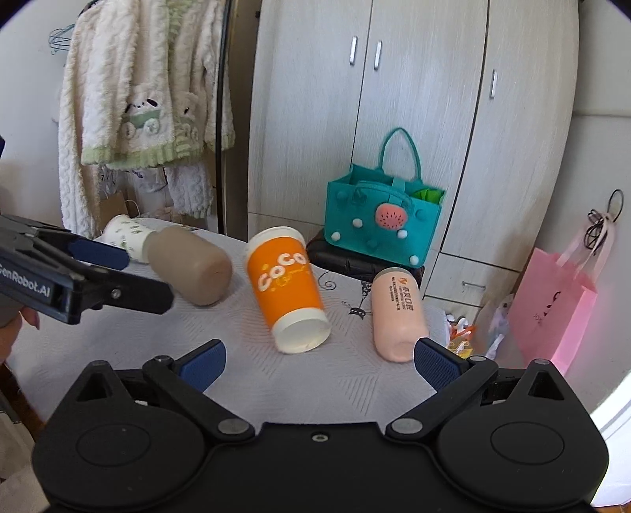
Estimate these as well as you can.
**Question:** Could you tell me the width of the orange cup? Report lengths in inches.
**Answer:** 2.7 inches

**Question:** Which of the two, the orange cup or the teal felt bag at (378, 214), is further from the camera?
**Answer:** the teal felt bag

